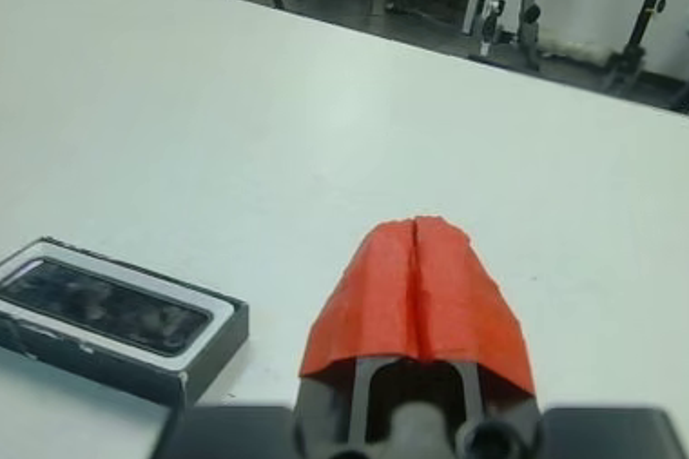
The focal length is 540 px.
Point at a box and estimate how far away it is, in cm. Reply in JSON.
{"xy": [144, 332], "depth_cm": 21.1}
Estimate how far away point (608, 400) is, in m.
0.26
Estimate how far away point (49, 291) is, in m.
0.22
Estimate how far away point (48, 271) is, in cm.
22.9
